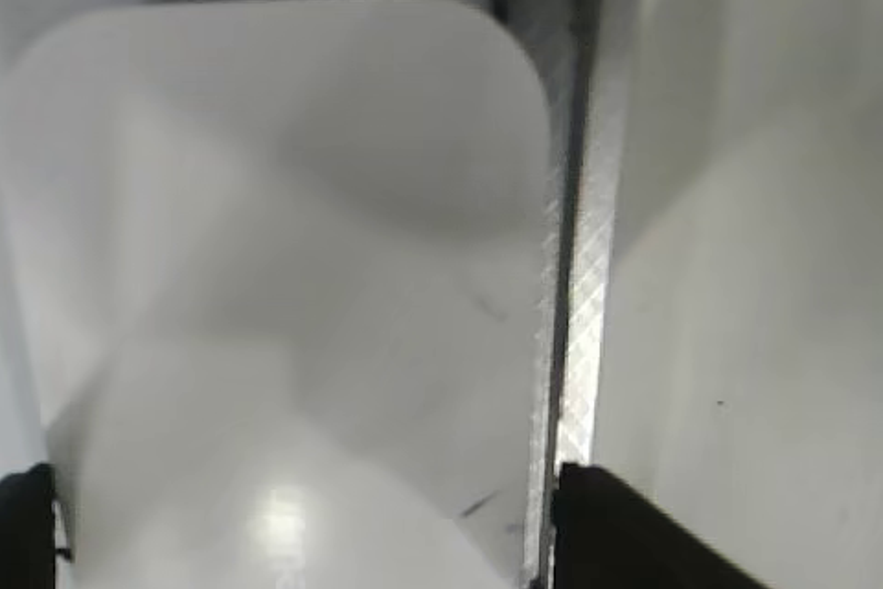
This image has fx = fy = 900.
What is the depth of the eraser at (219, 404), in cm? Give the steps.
True size: about 6.1 cm
Opposite edges: (46, 404), (536, 404)
Apparent size = 536 - 46 = 490 px
Distance from the camera = focal length * true size / apparent size = 900 * 6.1 / 490 = 11.2 cm
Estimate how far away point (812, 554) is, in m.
0.166
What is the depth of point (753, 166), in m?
0.131
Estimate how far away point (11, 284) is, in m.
0.151
